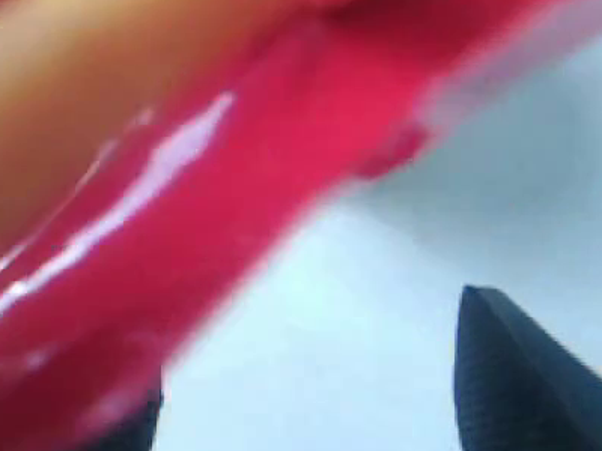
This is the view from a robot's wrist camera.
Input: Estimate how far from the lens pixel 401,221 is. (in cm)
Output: about 31 cm
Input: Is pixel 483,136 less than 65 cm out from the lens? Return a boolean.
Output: true
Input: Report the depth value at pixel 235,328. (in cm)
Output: about 31 cm
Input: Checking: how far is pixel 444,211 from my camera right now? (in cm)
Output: about 31 cm
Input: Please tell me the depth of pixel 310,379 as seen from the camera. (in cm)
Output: about 30 cm
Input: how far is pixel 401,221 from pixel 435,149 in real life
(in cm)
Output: about 4 cm
